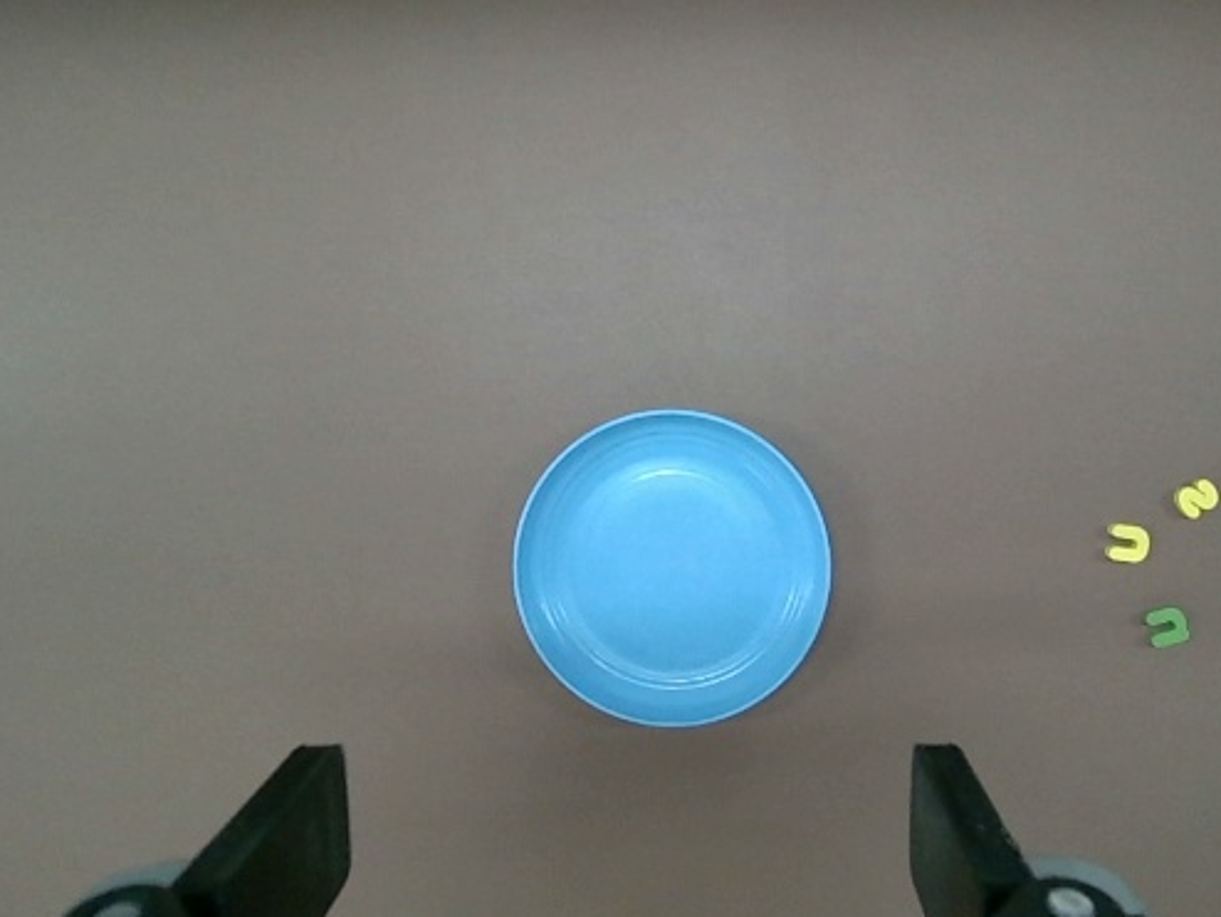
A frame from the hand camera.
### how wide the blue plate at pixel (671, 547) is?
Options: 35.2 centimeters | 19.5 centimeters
19.5 centimeters

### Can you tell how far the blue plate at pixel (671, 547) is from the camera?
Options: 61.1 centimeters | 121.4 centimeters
61.1 centimeters

